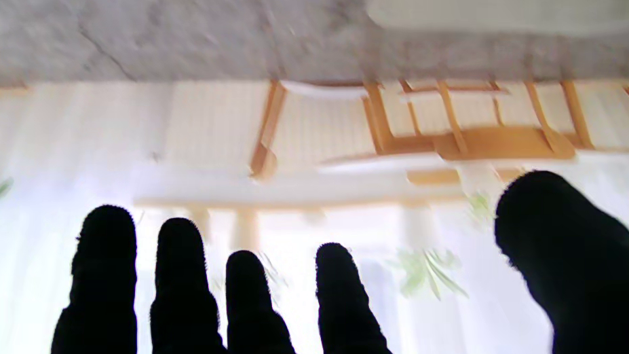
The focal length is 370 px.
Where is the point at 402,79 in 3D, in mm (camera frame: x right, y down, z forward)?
(122, -136, 518)

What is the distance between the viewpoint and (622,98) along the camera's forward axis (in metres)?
0.537

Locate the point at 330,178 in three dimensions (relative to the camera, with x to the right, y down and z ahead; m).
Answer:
(0.019, 0.001, 0.474)

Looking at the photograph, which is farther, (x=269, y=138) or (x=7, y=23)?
(x=269, y=138)

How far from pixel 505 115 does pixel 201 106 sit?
0.411 metres

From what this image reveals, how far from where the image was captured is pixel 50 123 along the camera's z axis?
0.458 m

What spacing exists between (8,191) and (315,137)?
375 millimetres

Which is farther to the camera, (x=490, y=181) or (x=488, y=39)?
(x=490, y=181)

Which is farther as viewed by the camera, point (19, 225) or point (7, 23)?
point (19, 225)

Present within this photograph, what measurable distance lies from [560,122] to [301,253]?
0.389 metres

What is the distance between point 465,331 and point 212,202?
0.313 metres

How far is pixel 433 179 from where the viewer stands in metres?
0.468

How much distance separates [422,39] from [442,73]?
0.111 m

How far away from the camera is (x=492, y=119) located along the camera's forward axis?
507 millimetres

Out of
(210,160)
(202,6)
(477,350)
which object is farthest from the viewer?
(210,160)

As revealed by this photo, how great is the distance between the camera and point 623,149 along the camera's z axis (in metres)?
0.499

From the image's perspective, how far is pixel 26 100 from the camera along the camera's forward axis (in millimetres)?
470

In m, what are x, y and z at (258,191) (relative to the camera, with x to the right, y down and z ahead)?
(-0.071, 0.018, 0.462)

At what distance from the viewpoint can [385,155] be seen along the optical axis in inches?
19.01

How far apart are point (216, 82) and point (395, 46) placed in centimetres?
24.3

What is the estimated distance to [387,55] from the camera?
17.40 inches

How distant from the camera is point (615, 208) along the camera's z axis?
46.4 cm

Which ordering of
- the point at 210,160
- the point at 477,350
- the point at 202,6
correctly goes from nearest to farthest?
the point at 202,6
the point at 477,350
the point at 210,160
